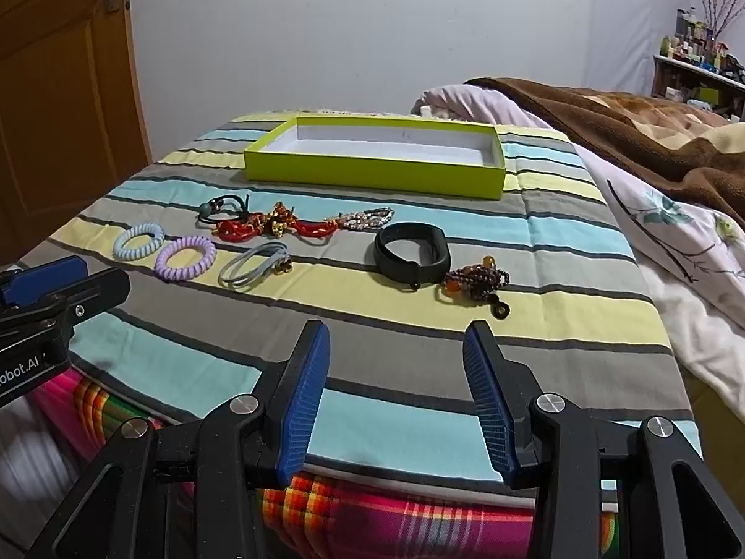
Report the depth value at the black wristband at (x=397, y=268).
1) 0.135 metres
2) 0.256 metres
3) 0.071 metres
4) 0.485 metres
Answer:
2
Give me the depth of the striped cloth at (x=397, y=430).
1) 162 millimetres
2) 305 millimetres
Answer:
1
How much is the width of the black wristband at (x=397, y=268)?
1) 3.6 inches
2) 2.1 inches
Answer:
2
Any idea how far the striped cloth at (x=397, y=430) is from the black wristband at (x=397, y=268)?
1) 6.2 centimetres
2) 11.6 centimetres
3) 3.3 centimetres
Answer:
2
